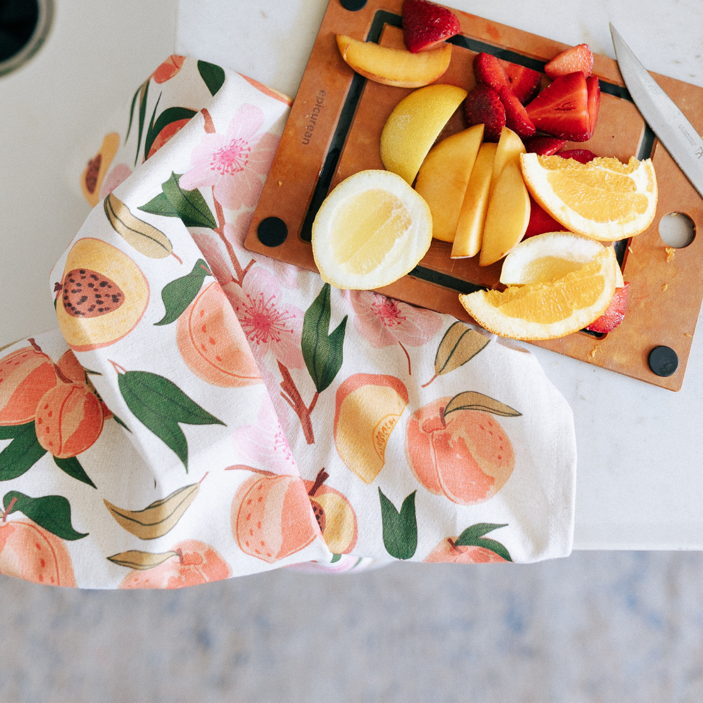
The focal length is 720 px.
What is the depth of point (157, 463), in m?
0.34
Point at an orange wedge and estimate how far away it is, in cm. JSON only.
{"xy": [547, 301], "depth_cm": 35.7}
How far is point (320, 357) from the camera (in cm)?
37.4
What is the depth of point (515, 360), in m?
0.37
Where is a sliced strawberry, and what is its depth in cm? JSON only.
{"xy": [563, 108], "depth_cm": 36.2}
